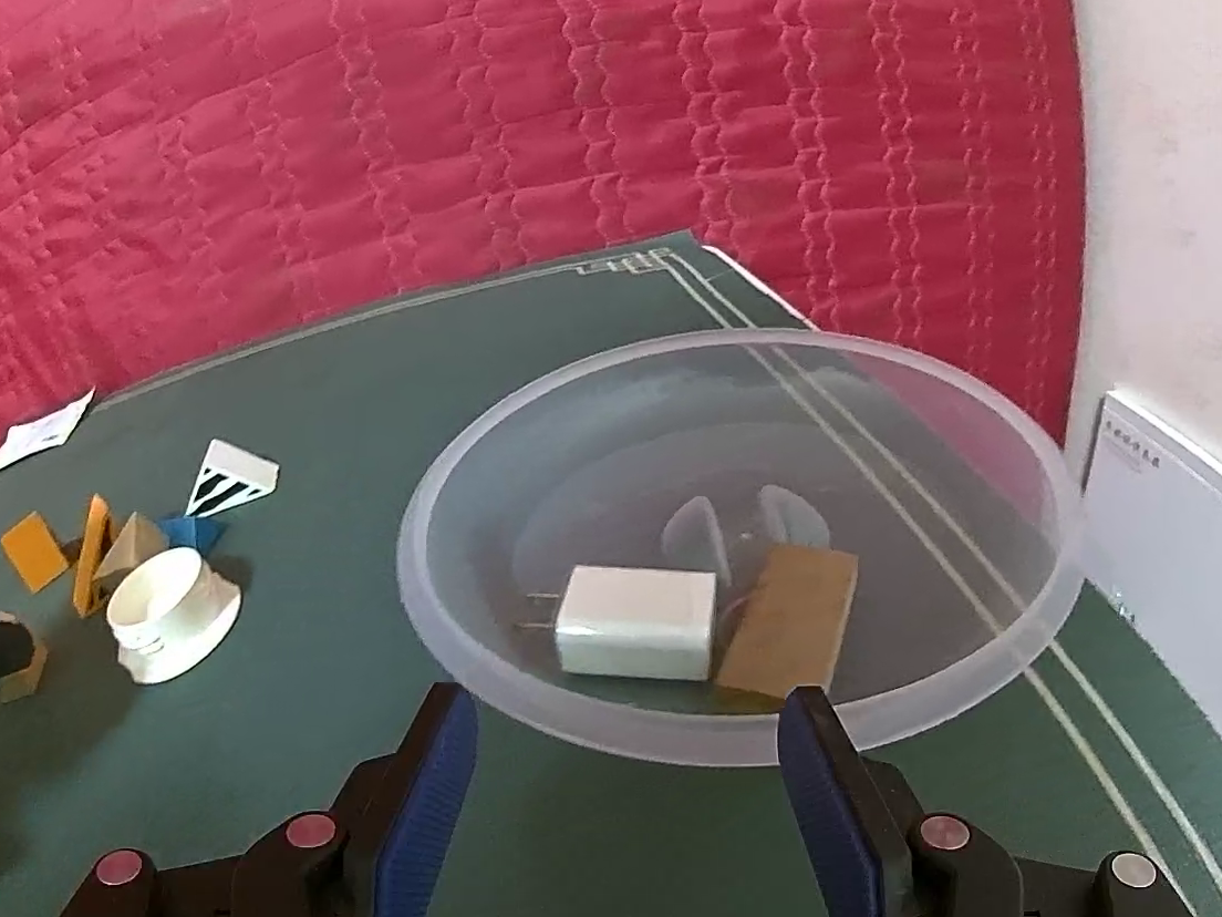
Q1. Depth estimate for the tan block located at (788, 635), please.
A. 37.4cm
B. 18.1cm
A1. B

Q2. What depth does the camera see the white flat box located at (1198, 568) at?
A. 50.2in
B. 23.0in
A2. B

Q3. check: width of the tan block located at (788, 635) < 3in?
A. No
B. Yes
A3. B

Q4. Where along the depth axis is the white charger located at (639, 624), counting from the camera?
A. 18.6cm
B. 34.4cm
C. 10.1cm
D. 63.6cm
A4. A

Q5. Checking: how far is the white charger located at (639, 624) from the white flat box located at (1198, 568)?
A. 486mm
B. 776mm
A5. B

